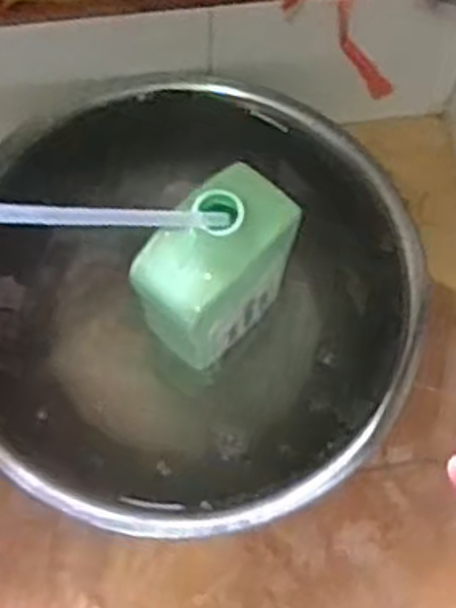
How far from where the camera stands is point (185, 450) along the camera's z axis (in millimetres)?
665

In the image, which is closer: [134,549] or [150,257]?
[150,257]

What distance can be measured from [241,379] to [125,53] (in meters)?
0.375

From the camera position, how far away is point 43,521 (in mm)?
714

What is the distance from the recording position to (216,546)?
2.314 ft

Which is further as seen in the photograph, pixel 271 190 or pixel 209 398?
pixel 209 398

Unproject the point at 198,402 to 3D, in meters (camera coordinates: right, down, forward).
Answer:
(-0.021, 0.070, 0.696)

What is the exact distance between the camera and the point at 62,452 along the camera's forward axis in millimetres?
654

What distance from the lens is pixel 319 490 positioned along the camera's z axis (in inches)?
25.05

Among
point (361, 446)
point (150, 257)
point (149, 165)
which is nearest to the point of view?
point (150, 257)

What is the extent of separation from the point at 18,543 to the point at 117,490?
117 mm

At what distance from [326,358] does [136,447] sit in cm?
15.0

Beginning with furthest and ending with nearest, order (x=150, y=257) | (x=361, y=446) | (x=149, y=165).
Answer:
(x=149, y=165)
(x=361, y=446)
(x=150, y=257)

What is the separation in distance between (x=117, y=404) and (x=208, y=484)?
91 mm

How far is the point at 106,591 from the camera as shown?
2.307 ft

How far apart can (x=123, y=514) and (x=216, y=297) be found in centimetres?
15.7

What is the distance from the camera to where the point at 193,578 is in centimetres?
70.2

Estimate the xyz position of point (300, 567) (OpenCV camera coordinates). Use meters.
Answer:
(0.053, 0.190, 0.710)

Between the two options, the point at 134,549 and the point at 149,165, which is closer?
the point at 134,549

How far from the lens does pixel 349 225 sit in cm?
72.2

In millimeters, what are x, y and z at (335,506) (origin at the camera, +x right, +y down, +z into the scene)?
(80, 150, 724)

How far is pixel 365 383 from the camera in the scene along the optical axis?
2.225 ft

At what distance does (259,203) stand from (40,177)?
327mm
